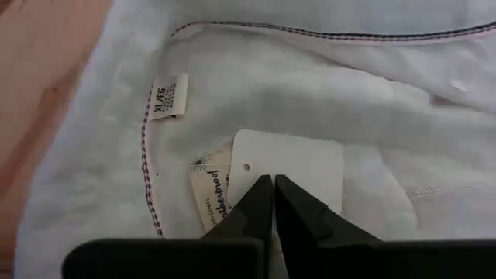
Give the pixel coordinates of the size label.
x=169, y=96
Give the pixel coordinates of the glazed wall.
Not found
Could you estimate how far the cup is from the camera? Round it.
Cup not found
